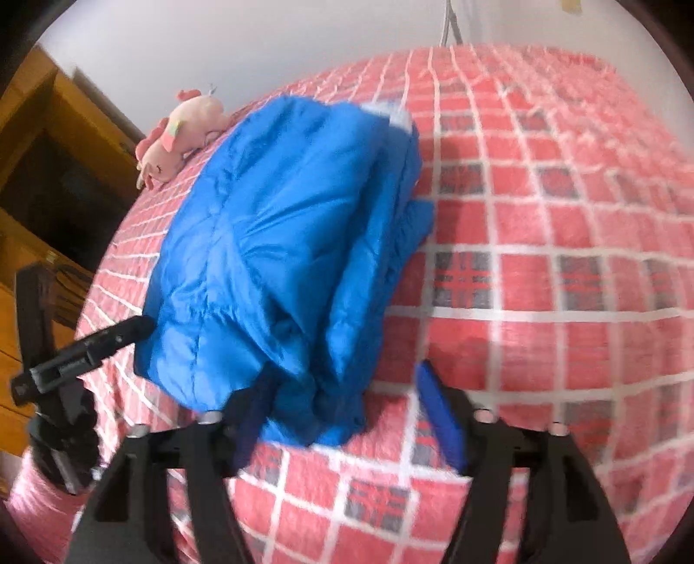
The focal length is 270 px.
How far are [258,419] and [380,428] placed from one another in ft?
0.31

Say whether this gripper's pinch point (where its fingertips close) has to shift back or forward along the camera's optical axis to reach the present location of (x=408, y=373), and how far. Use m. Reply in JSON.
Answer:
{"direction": "forward", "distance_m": 0.031}

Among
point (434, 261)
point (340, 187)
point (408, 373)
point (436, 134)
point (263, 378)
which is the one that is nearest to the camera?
point (263, 378)

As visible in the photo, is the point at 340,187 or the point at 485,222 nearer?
the point at 340,187

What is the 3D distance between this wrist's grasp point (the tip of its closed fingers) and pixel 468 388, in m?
0.08

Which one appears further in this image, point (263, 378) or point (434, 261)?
point (434, 261)

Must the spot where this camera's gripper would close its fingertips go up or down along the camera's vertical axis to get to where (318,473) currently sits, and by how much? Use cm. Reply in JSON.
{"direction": "down", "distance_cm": 8.7}

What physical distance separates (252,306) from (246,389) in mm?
36

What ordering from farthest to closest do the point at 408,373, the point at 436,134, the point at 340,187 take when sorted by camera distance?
1. the point at 436,134
2. the point at 408,373
3. the point at 340,187

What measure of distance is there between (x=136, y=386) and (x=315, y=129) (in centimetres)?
37.8

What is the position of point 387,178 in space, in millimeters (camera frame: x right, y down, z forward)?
(23, -65, 138)

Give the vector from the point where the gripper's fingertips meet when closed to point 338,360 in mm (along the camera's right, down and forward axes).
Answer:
(-5, -8, -14)

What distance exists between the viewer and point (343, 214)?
0.12m

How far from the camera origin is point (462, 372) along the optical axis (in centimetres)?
14.7

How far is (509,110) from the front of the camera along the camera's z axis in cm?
21.6

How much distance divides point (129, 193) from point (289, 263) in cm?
212.1

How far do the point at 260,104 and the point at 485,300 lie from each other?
2.319 ft

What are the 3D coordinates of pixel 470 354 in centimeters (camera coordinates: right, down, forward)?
(7.6, 3.7, 15.0)

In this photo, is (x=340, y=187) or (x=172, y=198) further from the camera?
(x=172, y=198)

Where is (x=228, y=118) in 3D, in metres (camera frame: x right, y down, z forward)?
(-0.314, -0.466, 0.539)

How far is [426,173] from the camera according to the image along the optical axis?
0.728ft

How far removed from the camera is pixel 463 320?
160 millimetres

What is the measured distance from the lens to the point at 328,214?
0.12 metres

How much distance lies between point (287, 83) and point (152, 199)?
19.64 inches

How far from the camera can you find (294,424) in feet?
0.34

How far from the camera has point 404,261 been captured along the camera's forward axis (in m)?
0.17

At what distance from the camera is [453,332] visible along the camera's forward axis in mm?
159
